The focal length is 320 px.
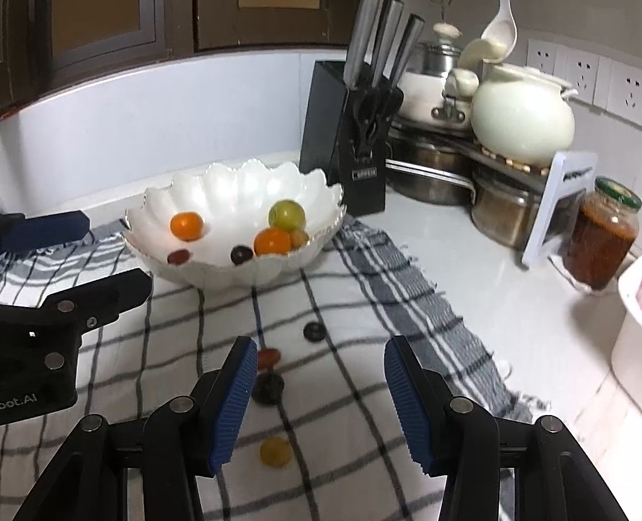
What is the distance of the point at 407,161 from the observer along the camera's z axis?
20.23 inches

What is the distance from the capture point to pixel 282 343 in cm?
29.3

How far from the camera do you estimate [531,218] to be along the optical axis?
1.265ft

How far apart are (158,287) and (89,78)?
0.410 meters

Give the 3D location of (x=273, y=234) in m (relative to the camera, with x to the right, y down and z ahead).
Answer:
(-0.055, -0.030, 0.369)

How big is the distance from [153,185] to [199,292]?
0.872 ft

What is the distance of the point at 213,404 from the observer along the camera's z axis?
0.263 feet

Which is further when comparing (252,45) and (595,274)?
(252,45)

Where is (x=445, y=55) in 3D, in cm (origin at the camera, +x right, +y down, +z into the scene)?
(20.0, -32.7, 41.1)

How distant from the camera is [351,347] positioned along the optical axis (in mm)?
288

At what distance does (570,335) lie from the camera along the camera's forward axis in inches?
11.21

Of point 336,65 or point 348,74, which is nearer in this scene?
point 348,74

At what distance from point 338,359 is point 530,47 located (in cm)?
60.4

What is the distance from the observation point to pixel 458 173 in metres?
0.485

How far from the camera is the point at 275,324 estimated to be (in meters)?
0.312

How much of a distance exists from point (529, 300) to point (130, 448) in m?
0.411

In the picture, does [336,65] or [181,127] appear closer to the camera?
[336,65]
